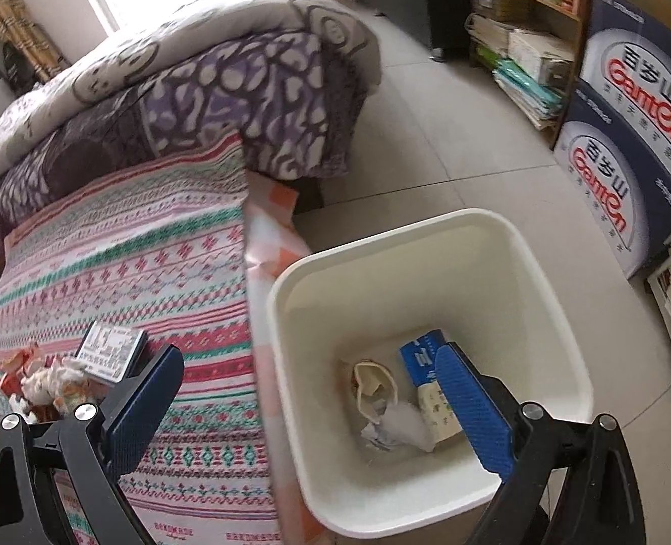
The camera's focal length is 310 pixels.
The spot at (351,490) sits 23.1 centimetres from the camera.
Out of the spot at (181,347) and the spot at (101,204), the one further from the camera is the spot at (101,204).
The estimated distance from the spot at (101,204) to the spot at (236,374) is 34.8 centimetres.
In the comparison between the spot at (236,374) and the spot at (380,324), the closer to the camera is the spot at (236,374).
